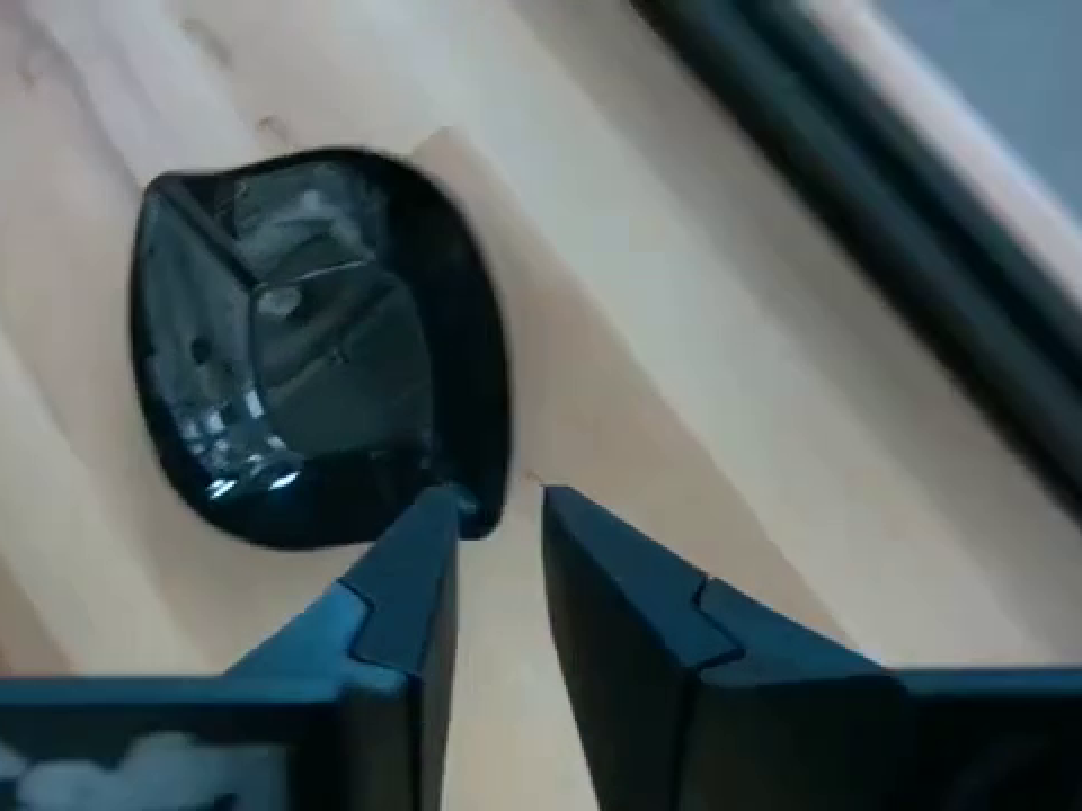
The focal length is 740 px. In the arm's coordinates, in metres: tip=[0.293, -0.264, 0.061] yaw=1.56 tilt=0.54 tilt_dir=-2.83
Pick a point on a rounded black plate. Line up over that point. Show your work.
Rounded black plate: pixel (318, 345)
Going straight down, the gripper lands at: (541, 520)
Error right in the picture ≈ -0.046 m
Error up in the picture ≈ 0.039 m
Picture right, in the arm's axes = (cos(yaw), sin(yaw)) = (cos(1.56), sin(1.56)) = (0.011, 1.000)
Picture up, in the arm's axes = (-sin(yaw), cos(yaw)) = (-1.000, 0.011)
Move = error right × picture right + error up × picture up = -0.046 × (0.011, 1.000) + 0.039 × (-1.000, 0.011) = (-0.040, -0.046) m
Target = tip + move = (0.293, -0.264) + (-0.040, -0.046) = (0.253, -0.310) m
Length of the move = √((-0.040)² + (-0.046)²) = 0.061 m
Lined up before the move (within 0.02 m)? 0.061 ≥ 0.02, so no
